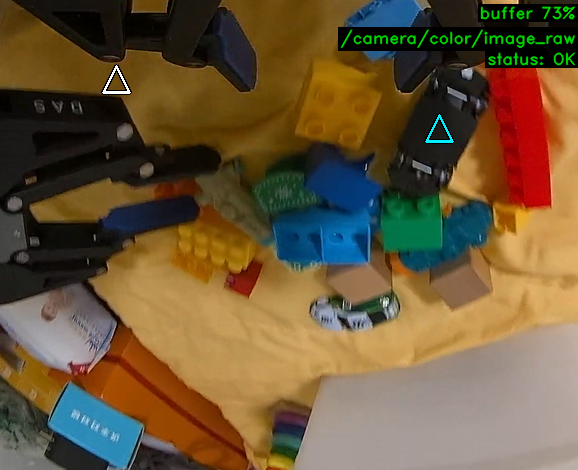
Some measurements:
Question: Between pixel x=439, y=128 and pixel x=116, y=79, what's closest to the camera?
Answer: Pixel x=439, y=128

